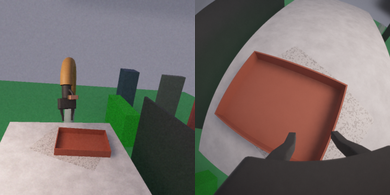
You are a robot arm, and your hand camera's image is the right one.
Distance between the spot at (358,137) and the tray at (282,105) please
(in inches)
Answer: 9.2 in.
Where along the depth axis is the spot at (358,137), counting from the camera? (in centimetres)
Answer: 22.9 cm.
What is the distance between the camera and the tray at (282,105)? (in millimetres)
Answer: 269 mm.
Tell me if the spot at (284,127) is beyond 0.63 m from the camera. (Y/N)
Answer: N.
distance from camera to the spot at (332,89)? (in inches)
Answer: 11.0 in.
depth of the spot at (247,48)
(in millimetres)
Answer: 360 mm.
